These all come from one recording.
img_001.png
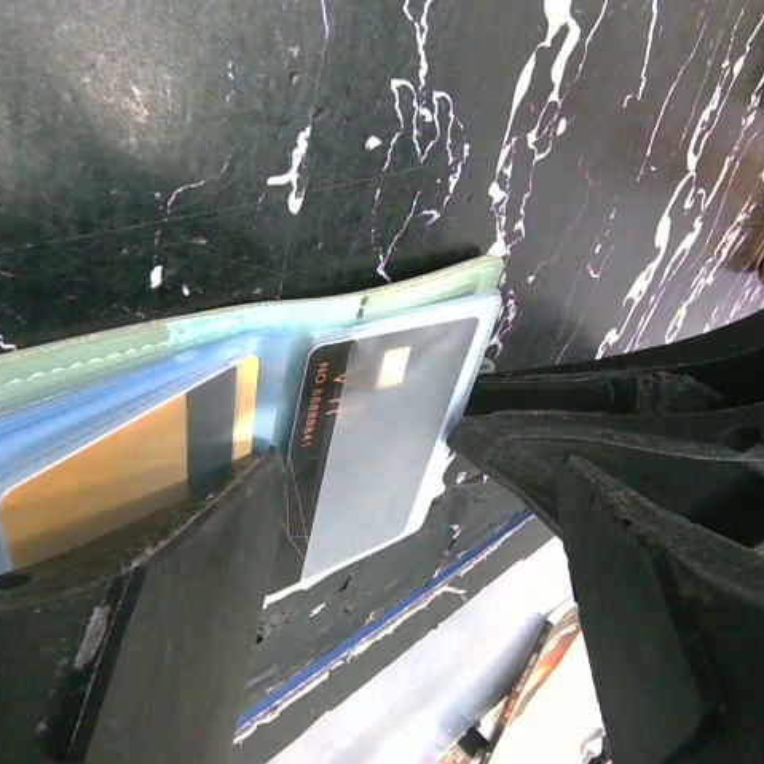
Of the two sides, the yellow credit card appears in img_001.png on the left.
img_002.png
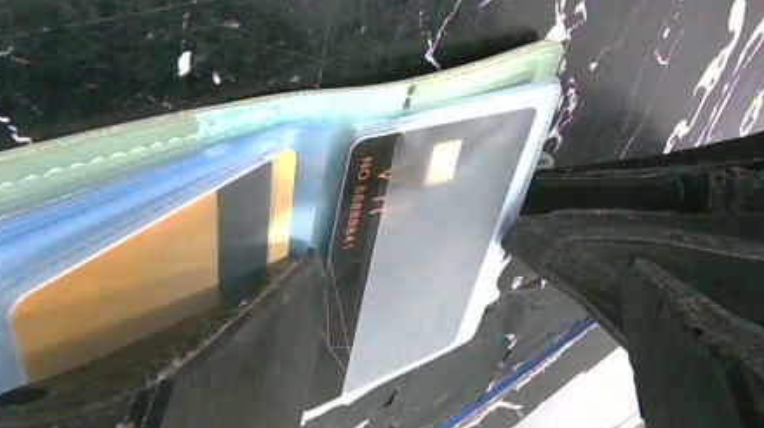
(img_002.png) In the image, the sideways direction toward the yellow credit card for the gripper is left.
